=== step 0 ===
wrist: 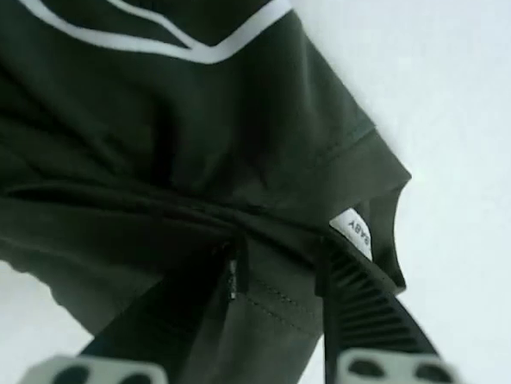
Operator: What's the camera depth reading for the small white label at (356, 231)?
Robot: roughly 143 mm
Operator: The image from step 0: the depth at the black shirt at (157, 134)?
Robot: roughly 122 mm
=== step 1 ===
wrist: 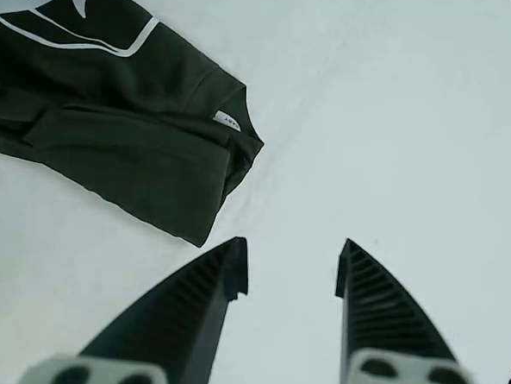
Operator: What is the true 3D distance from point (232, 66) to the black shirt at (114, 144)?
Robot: roughly 100 mm
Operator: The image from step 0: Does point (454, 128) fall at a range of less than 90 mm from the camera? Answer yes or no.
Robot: no
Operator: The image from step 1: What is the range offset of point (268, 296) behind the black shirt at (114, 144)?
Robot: roughly 59 mm
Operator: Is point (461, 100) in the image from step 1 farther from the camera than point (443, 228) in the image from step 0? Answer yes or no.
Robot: yes
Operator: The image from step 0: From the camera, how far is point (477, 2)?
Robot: roughly 133 mm
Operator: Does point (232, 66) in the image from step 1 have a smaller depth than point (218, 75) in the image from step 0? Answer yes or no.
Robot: no
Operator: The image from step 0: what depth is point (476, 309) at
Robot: roughly 171 mm
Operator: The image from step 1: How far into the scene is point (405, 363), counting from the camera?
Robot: roughly 76 mm
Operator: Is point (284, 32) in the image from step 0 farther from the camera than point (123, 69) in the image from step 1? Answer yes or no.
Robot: no
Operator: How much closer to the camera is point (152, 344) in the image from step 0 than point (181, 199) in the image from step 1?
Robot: 178 mm
